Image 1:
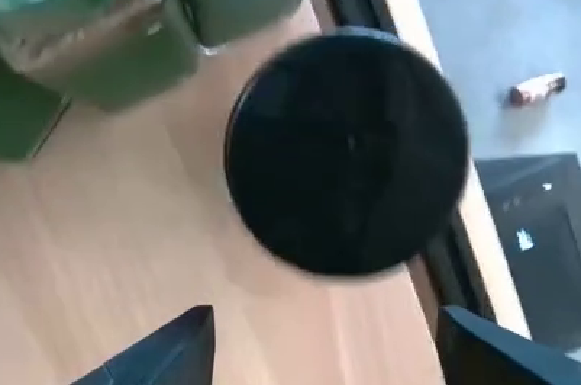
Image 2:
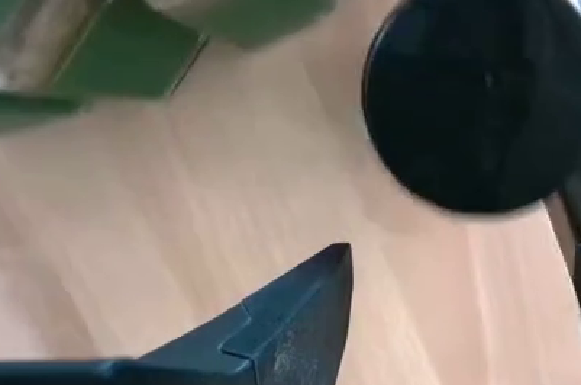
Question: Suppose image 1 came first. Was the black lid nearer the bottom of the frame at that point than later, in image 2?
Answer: yes

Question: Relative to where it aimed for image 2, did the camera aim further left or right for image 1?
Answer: right

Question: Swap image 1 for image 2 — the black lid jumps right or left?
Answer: right

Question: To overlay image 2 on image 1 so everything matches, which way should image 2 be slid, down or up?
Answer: down

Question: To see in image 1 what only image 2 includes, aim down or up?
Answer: down

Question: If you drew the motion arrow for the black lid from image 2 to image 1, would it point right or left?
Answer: left

